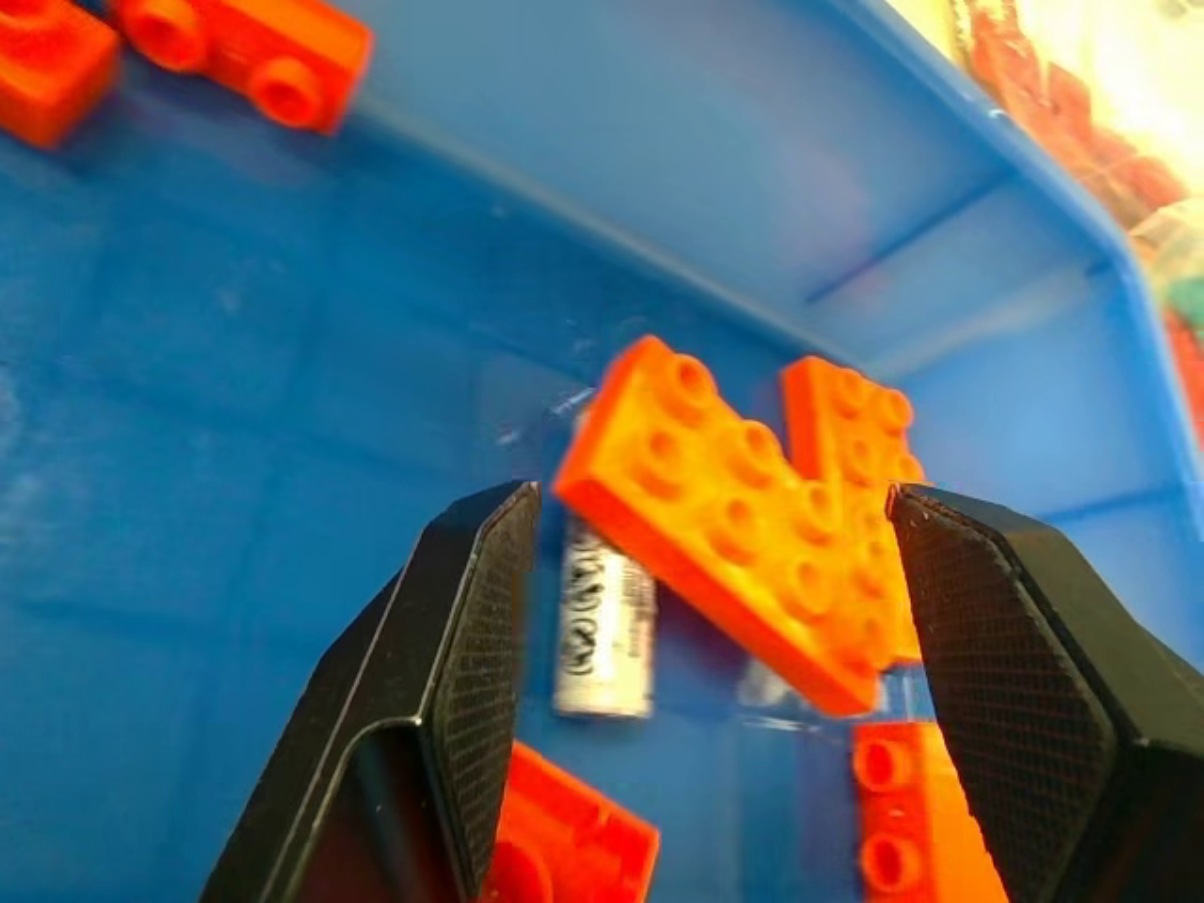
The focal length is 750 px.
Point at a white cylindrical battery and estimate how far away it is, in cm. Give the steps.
Pixel: (608, 593)
Edge pixels: (602, 716), (612, 547)
Apparent size = sqrt((612 - 602)^2 + (716 - 547)^2) = 169 px
Real size: about 2.6 cm
Distance = focal length * real size / apparent size = 750 * 2.6 / 169 = 11.5 cm
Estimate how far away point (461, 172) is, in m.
0.136
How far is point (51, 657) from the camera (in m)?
0.080
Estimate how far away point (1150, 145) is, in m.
0.304
